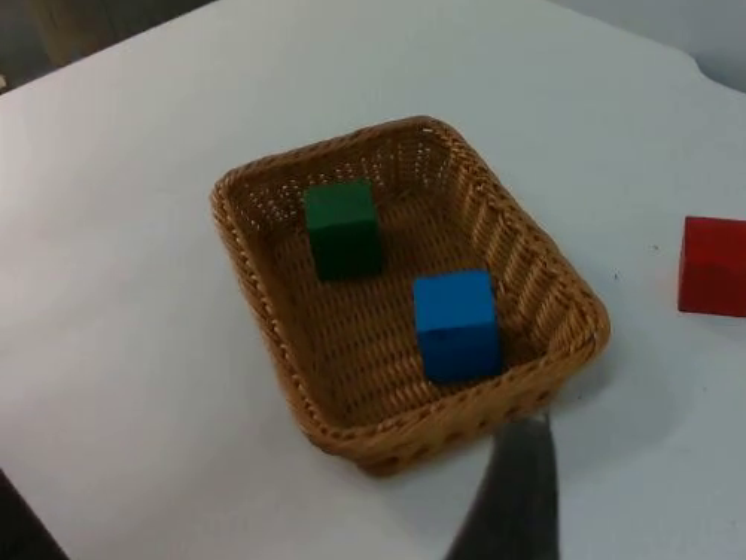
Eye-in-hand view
Operator: Using clock directions with 12 straight ahead, is the red cube near <719, 267> nearer 3 o'clock or 9 o'clock for someone in front of the camera facing it? Answer in JSON.
Robot: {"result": "9 o'clock"}
Operator: Which of the green cube near <338, 209> or the blue cube near <457, 335> would come nearer the other if slid leftward in the camera's view? Answer in JSON.
Robot: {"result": "the blue cube"}
Operator: Suppose a gust pushed the green cube near <338, 209> rightward in the camera's view. Would that bring it nearer to the blue cube near <457, 335> side to side? Answer in JSON.
Robot: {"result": "yes"}
Operator: Scanned at equal distance, which of the basket near <338, 338> or the red cube near <719, 267> would fill more pixels of a time-of-flight sensor's image? Answer in JSON.
Robot: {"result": "the basket"}
Operator: Which word should go in the gap of 'in real life, the basket near <338, 338> is ___ than the red cube near <719, 267>', smaller or bigger? Answer in JSON.
Robot: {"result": "bigger"}
